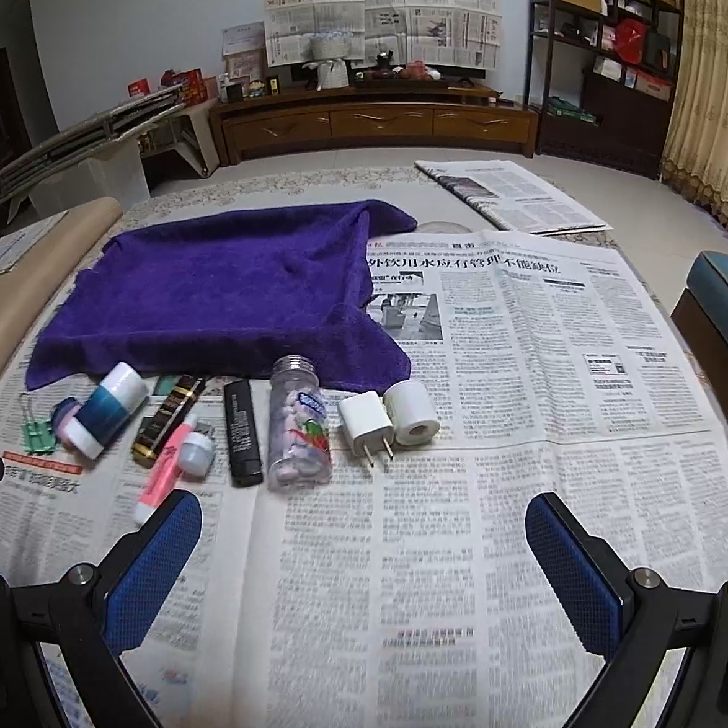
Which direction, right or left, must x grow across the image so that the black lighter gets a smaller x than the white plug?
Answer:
Right
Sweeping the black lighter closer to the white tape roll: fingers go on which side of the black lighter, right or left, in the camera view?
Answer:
Left
